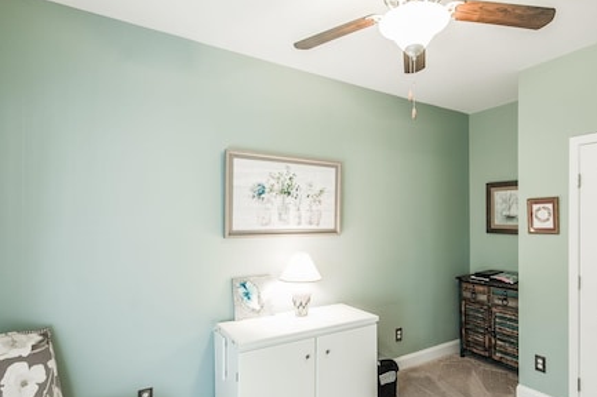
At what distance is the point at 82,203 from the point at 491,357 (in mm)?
3526

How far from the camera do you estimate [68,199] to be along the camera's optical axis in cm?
223

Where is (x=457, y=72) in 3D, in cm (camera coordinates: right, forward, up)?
(127, 288, 99)

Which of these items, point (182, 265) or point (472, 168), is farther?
point (472, 168)

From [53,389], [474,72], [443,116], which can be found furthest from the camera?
[443,116]

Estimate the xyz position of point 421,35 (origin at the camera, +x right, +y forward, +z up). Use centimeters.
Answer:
(47, 140, 61)

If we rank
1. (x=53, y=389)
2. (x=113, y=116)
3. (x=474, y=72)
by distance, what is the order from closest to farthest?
(x=53, y=389)
(x=113, y=116)
(x=474, y=72)

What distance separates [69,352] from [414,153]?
120 inches

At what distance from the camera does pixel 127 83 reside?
2417 millimetres

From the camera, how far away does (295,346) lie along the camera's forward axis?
2256 millimetres

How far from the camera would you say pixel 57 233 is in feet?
7.23

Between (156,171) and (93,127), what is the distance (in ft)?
1.31

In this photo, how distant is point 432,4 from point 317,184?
1.74 m

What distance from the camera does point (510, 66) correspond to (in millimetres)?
2757

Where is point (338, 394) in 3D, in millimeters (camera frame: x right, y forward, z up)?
(276, 2385, -1318)

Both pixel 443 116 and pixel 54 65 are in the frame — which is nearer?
pixel 54 65

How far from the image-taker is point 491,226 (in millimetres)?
3660

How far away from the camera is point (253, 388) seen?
2.12m

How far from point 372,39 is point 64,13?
177 cm

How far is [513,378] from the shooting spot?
2992 millimetres

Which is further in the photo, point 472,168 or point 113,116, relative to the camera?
point 472,168

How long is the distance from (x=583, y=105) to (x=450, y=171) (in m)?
1.48

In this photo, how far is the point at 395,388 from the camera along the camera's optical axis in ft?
9.13
